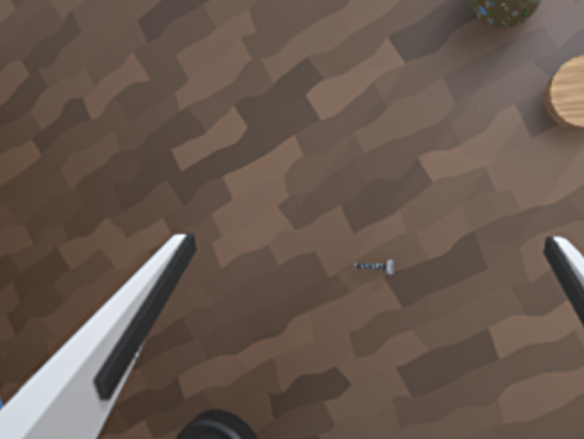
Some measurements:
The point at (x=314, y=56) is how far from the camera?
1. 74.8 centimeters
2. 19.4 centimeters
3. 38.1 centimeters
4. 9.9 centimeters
3. 38.1 centimeters
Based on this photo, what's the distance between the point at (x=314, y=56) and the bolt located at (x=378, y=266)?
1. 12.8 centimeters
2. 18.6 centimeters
2. 18.6 centimeters
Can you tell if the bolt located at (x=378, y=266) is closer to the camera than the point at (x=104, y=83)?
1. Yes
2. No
1. Yes
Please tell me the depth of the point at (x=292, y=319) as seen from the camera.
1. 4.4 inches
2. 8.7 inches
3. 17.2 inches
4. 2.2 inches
3. 17.2 inches
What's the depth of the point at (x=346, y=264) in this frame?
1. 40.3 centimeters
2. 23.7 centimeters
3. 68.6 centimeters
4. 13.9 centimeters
1. 40.3 centimeters
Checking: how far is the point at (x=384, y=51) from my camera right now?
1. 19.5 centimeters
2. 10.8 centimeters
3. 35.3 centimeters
3. 35.3 centimeters
